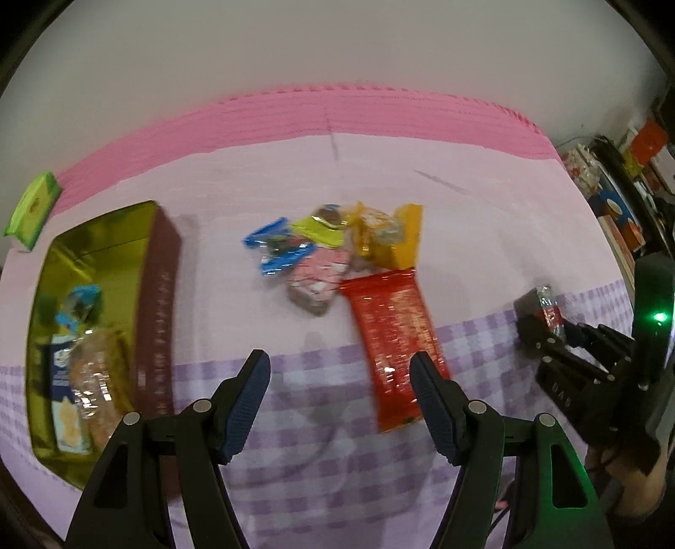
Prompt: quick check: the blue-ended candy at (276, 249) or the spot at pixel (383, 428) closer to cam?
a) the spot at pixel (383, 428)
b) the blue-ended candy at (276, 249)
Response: a

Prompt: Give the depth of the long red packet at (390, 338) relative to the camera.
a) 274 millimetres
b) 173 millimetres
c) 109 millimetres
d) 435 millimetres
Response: b

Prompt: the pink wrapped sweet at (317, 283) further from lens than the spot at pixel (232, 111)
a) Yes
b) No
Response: b

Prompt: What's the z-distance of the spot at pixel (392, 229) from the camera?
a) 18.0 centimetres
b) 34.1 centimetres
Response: a

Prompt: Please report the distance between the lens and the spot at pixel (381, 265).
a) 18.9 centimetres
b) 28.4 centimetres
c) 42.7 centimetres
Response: a

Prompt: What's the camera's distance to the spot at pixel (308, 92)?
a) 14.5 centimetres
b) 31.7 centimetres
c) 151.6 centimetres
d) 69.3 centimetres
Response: b

